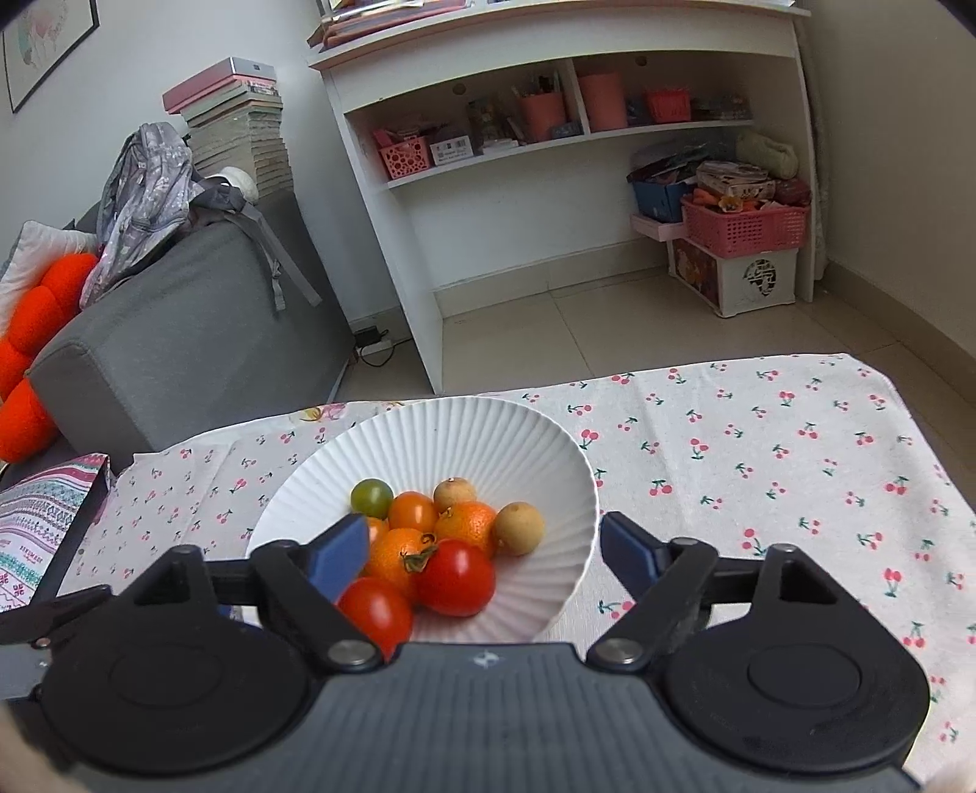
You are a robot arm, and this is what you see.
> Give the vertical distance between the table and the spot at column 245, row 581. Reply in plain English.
It's 15.1 centimeters up.
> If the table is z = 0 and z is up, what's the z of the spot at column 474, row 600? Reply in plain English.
Its height is 3.3 centimeters.
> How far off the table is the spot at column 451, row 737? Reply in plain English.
It's 16.0 centimeters up.
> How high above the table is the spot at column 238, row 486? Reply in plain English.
Its height is 0.0 centimeters.
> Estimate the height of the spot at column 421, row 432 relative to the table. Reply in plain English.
It's 2.7 centimeters up.
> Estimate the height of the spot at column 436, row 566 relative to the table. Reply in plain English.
It's 4.9 centimeters up.
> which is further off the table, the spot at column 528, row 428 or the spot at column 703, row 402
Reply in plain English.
It's the spot at column 528, row 428.
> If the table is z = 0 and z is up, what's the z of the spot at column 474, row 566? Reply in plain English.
Its height is 4.3 centimeters.
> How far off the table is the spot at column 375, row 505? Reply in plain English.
Its height is 2.6 centimeters.
